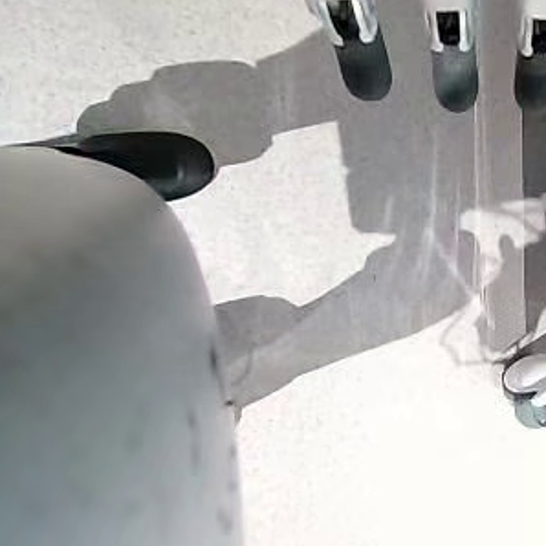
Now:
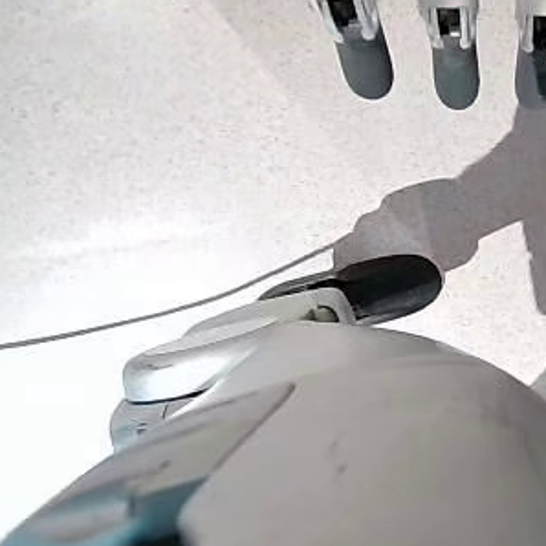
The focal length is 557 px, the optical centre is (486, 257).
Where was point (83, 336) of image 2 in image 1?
out of view
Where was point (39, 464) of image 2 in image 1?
out of view
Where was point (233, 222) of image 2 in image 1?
out of view
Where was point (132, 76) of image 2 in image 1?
out of view
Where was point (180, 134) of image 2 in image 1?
out of view
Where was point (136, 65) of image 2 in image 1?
out of view
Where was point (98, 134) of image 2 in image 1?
out of view
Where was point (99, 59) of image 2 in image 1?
out of view
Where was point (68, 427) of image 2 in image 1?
out of view
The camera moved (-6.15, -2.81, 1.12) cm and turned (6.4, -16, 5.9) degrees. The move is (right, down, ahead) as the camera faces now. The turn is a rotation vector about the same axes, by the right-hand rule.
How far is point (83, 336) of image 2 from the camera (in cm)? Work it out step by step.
Same point in image 1: out of view, so can't triangulate
Depth by eye ≈ 55.4 cm
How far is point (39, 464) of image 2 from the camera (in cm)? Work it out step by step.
Same point in image 1: out of view, so can't triangulate
Depth by eye ≈ 53.4 cm
